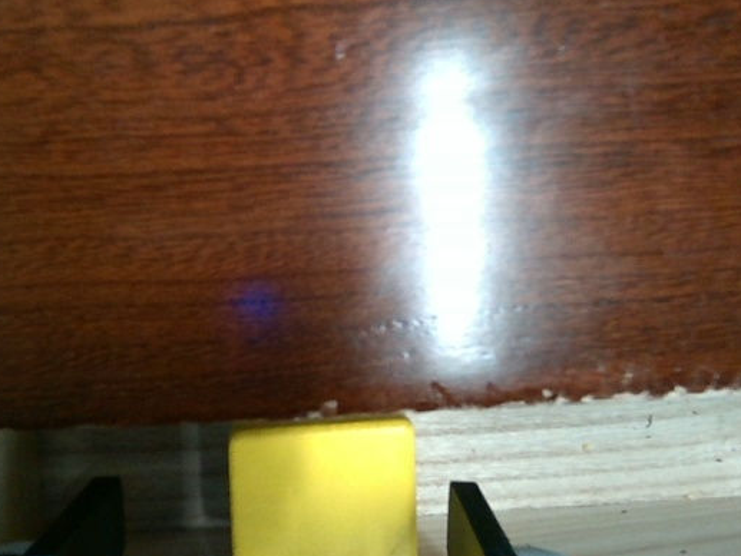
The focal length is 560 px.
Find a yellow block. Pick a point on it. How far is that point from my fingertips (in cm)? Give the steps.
Where the fingertips would meet: pixel (291, 495), depth ≈ 16.4 cm
Yellow block: pixel (324, 509), depth ≈ 15.0 cm
Ahead = object depth − fingertip depth = 15.0 − 16.4 = -1.4 cm
Right of the fingertips ≈ 1.0 cm
Down from the fingertips ≈ -0.1 cm
Straight-line distance = √(ahead² + right² + down²) = √((-1.4)² + 1.0² + (-0.1)²) = 1.7 cm
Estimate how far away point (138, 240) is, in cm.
10.2
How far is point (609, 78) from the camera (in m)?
0.107
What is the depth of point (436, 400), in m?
0.107
